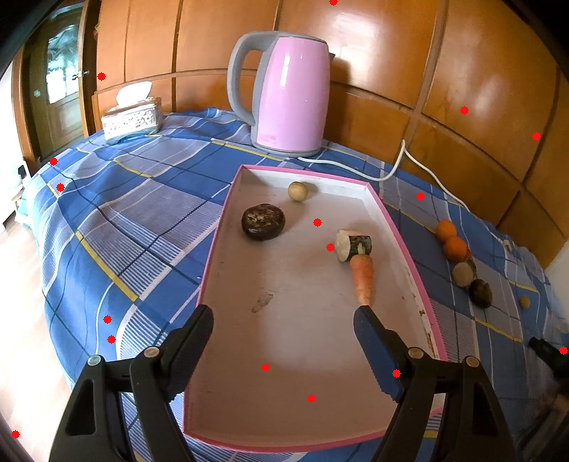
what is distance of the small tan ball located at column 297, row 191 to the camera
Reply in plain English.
From the lens, the small tan ball located at column 297, row 191 is about 26.9 centimeters away.

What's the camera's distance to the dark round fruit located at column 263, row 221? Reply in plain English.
In this image, the depth of the dark round fruit located at column 263, row 221 is roughly 21.3 centimeters.

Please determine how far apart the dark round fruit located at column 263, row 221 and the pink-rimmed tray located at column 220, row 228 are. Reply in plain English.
The distance separating the dark round fruit located at column 263, row 221 and the pink-rimmed tray located at column 220, row 228 is roughly 4.4 centimeters.

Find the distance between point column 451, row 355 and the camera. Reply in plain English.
Point column 451, row 355 sits 15.6 centimeters from the camera.

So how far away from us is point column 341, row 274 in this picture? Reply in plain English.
The distance between the lens and point column 341, row 274 is 20.8 centimeters.

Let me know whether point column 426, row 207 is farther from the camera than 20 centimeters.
yes

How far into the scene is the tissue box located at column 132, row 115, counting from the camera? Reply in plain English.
From the lens, the tissue box located at column 132, row 115 is about 39.8 centimeters away.

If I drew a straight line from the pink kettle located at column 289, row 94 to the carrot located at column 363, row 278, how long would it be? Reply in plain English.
In the real scene, the pink kettle located at column 289, row 94 and the carrot located at column 363, row 278 are separated by 31.7 centimeters, point to point.

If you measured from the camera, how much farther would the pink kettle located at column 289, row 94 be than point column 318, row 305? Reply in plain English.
The pink kettle located at column 289, row 94 sits deeper in the scene than point column 318, row 305, by 12.4 centimeters.

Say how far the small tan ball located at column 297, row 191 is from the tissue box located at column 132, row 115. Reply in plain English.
The 3D distance between the small tan ball located at column 297, row 191 and the tissue box located at column 132, row 115 comes to 52.0 centimeters.

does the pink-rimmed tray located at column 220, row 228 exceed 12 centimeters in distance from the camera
yes

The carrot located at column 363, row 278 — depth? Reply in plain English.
From where the picture was taken, the carrot located at column 363, row 278 is about 18.2 centimeters away.

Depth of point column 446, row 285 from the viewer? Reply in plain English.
The camera sees point column 446, row 285 at a depth of 22.8 centimeters.

